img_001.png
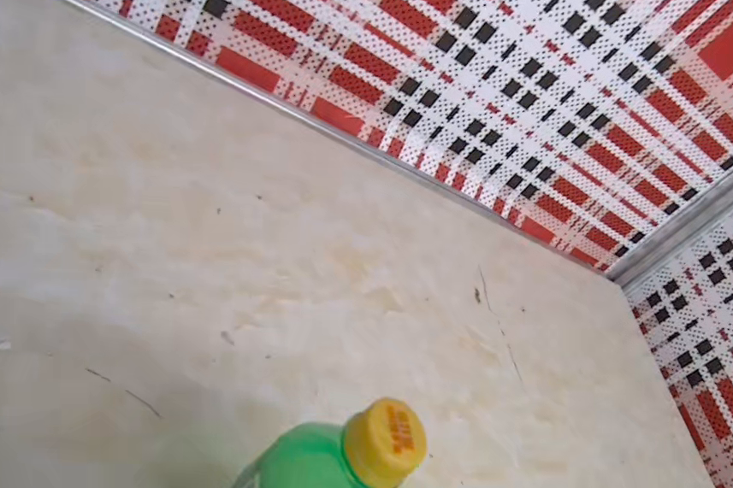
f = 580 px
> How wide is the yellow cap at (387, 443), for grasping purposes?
roughly 32 mm
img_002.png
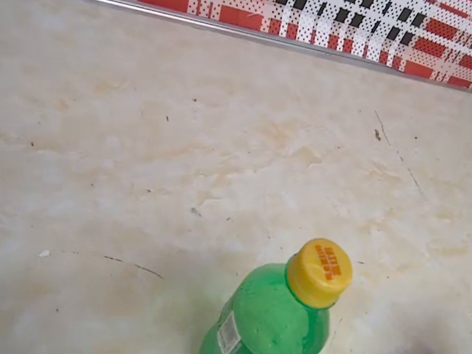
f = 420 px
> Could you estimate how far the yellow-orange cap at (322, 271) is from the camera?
roughly 204 mm
